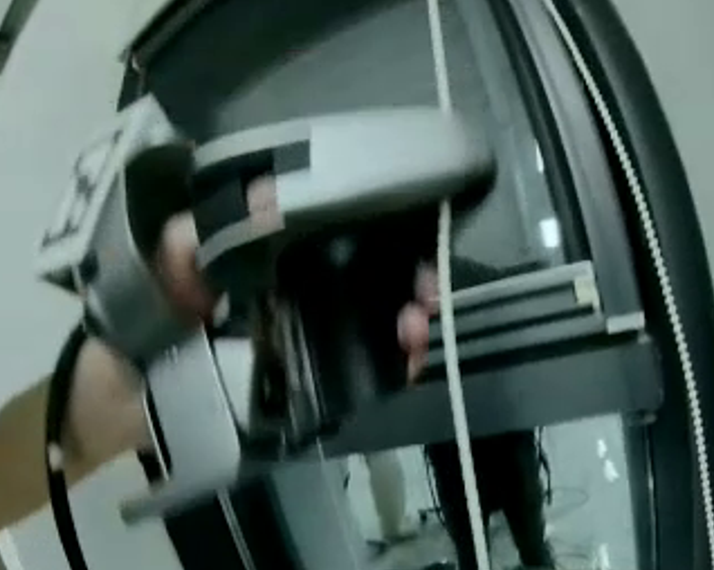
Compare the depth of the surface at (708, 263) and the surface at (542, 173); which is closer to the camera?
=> the surface at (708, 263)
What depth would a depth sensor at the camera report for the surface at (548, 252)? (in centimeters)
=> 29 cm
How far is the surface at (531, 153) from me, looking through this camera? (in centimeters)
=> 31 cm
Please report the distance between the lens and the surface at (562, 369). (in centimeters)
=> 26 cm
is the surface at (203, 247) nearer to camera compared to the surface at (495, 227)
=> yes
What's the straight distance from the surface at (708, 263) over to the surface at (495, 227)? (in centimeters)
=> 20 cm
